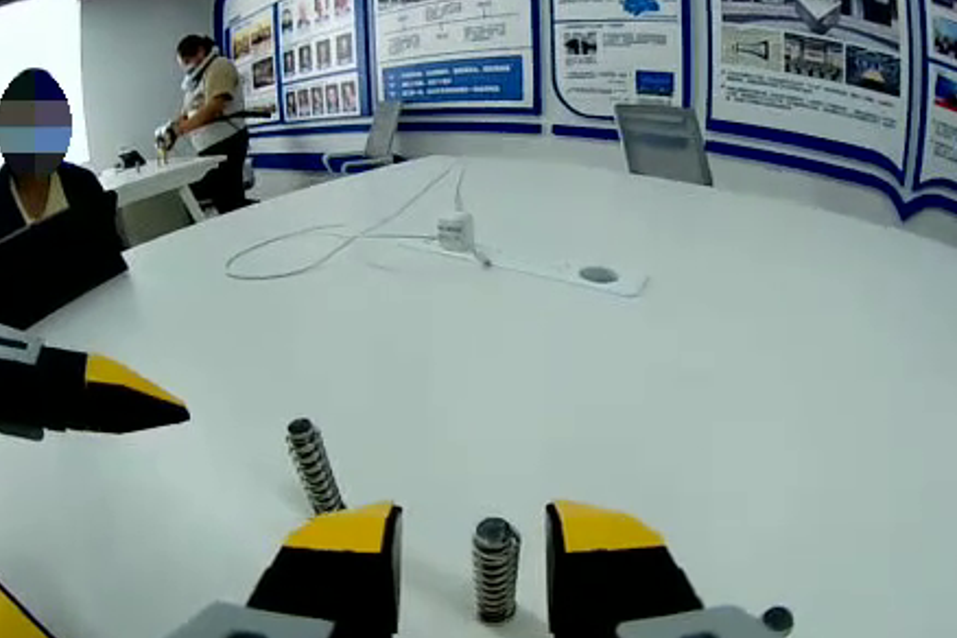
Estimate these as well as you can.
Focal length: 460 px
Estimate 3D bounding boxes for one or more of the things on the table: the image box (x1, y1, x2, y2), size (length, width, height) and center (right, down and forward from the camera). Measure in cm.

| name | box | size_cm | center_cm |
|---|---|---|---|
| metal spring | [472, 518, 520, 623] | [1.4, 0.9, 5.8] | [0.6, 9.2, 14.2] |

